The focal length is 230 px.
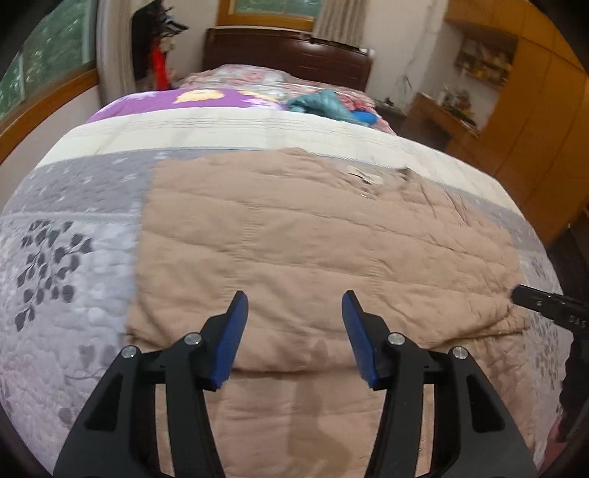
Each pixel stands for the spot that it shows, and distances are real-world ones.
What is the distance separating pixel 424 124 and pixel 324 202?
2.614 meters

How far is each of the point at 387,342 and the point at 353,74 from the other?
2629mm

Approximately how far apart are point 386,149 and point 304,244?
0.346 meters

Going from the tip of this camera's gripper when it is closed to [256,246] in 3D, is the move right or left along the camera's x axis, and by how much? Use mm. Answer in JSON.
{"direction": "left", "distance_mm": 34}

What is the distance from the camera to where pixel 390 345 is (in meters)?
0.071

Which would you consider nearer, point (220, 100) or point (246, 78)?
point (220, 100)

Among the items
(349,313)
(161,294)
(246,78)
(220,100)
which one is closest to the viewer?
(349,313)

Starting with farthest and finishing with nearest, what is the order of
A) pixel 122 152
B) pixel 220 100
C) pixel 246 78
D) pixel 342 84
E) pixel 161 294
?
1. pixel 342 84
2. pixel 246 78
3. pixel 220 100
4. pixel 122 152
5. pixel 161 294

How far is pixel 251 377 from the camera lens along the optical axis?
12.5 cm

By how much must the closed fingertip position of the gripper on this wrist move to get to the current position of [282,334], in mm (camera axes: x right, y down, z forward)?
(-10, 30, 18)

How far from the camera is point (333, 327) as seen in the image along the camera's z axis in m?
0.159

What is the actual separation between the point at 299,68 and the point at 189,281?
2.472 meters

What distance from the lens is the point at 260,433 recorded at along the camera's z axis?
3.98 inches

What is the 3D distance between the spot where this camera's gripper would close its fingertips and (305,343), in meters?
0.041

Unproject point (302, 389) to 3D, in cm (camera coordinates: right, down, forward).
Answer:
(0.4, 9.8, 12.6)

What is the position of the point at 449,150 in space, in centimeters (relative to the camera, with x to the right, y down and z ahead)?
(149.1, -89.0, 169.6)

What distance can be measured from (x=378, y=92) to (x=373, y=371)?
9.287ft

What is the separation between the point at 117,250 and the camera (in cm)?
17.7

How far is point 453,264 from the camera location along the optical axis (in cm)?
22.6

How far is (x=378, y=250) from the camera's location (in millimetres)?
215

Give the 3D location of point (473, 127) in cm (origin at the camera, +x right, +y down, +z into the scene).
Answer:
(174.1, -112.7, 148.5)

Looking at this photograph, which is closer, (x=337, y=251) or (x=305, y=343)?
(x=305, y=343)

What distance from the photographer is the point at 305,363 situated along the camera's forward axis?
0.138 meters

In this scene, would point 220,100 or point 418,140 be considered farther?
point 418,140

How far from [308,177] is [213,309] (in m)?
0.179

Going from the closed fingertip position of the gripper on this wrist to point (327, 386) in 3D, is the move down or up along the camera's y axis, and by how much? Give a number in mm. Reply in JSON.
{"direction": "down", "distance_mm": 64}

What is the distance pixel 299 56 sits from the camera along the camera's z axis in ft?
5.637
